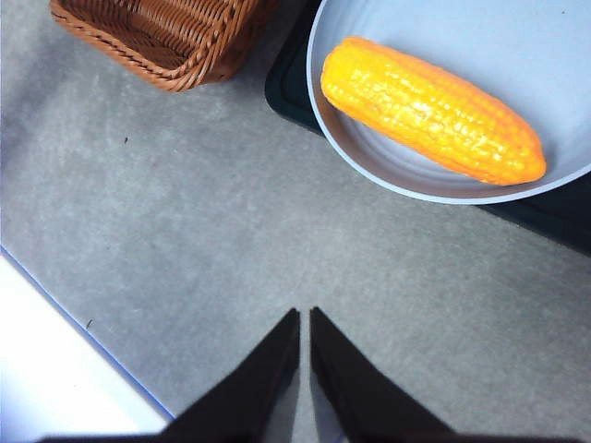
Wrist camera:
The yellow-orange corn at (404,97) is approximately 44 mm in width.
